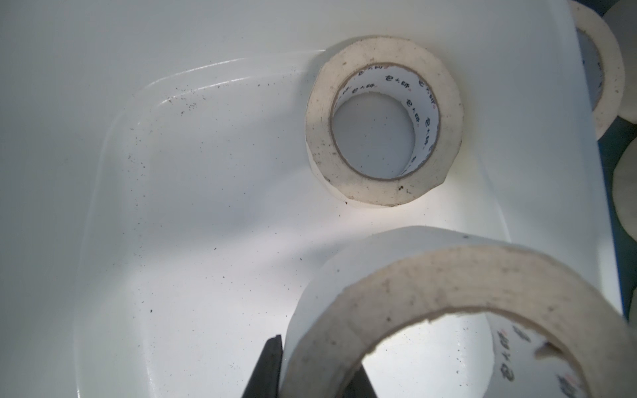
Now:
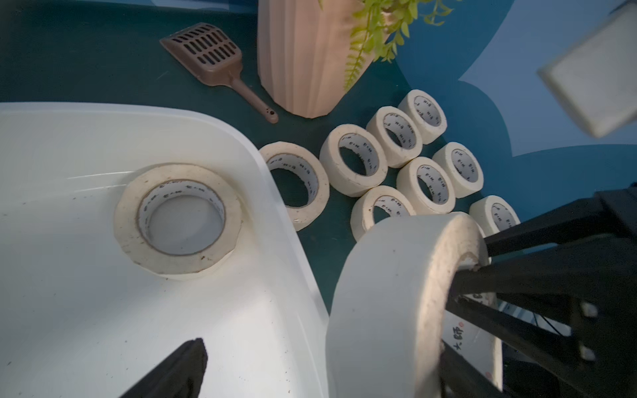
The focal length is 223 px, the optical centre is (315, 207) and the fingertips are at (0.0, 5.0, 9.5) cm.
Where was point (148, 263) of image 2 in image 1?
[338, 182]
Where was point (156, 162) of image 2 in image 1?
[359, 34]
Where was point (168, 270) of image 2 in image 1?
[358, 196]
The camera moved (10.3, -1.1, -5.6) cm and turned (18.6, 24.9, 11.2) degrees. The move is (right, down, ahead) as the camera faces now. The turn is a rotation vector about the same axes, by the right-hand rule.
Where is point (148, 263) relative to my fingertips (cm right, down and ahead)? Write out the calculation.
Same point in image 1: (338, 182)
Lens distortion: small
Corrected for the turn = (338, 182) rotated by (-18.6, -24.9, -11.2) degrees = (239, 262)
Disparity in x = 239 - 148 = 91 px
Pixels from centre = 239 - 315 = -76 px
Depth = (focal length · move right - pixels from centre · move ahead) / disparity = (223 · 10.3 - (-76) · (-5.6)) / 91 = (2296.9 - 425.6) / 91 = 1871.3 / 91 = 20.6 cm
Right of the camera ≈ -15.5 cm
Down from the camera ≈ 4.8 cm
From the fingertips = (right, down, depth) - fingertips = (-15.5, 4.8, 20.6) - (0.0, 5.0, 9.5) = (-15.5, -0.2, 11.1) cm
If I closed now, would that point be between the fingertips? no
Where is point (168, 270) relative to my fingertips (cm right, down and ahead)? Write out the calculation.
Same point in image 1: (358, 196)
Lens distortion: small
Corrected for the turn = (358, 196) rotated by (-18.6, -24.9, -11.2) degrees = (263, 272)
Disparity in x = 263 - 168 = 95 px
Pixels from centre = 263 - 315 = -52 px
Depth = (focal length · move right - pixels from centre · move ahead) / disparity = (223 · 10.3 - (-52) · (-5.6)) / 95 = (2296.9 - 291.2) / 95 = 2005.7 / 95 = 21.1 cm
Right of the camera ≈ -13.9 cm
Down from the camera ≈ 5.7 cm
From the fingertips = (right, down, depth) - fingertips = (-13.9, 5.7, 21.1) - (0.0, 5.0, 9.5) = (-13.9, 0.7, 11.6) cm
If I closed now, would that point be between the fingertips? no
